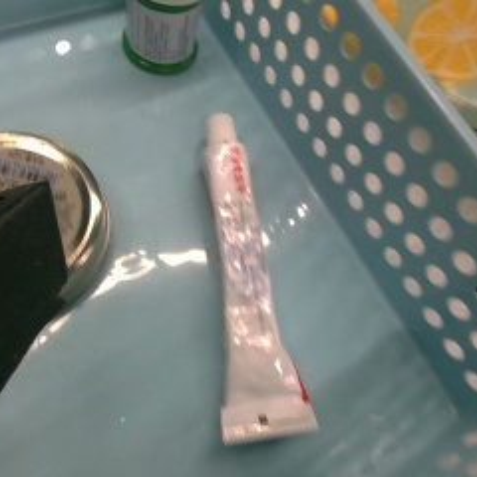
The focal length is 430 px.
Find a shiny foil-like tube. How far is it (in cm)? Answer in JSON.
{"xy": [245, 277], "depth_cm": 16.9}
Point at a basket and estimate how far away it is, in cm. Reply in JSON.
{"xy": [420, 187], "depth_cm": 15.9}
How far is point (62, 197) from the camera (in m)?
0.162
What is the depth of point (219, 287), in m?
0.186
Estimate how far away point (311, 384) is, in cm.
17.9
